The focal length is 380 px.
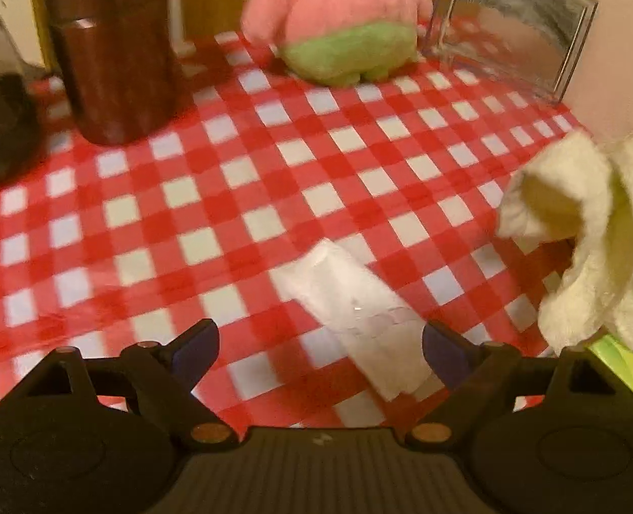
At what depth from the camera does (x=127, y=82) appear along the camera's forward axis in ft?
0.88

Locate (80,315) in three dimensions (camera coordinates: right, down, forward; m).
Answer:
(-0.177, 0.047, 0.243)

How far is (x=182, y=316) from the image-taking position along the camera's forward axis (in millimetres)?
258

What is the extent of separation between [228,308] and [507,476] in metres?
0.24

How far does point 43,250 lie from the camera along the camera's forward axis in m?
0.26

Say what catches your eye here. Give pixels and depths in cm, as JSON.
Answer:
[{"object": "folded white tissue pack", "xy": [356, 312], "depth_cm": 25.1}, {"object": "brown cylindrical canister", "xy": [114, 44], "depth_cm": 23.2}, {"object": "red-and-white checked tablecloth", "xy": [231, 196], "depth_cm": 30.8}]

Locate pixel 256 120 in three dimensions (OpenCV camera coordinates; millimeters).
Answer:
(-59, -132, 348)

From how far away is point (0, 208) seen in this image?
26.4 centimetres

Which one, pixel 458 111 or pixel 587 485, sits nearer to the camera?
pixel 587 485

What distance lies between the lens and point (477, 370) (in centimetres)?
8.6

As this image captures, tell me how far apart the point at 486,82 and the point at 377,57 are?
0.19 m

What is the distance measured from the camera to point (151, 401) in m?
0.07

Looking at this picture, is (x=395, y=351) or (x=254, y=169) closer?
(x=395, y=351)

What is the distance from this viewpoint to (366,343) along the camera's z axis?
0.804ft

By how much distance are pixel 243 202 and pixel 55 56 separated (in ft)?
0.71

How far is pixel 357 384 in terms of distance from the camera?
255 mm

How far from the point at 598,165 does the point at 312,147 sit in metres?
0.25

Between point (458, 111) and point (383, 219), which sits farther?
point (458, 111)
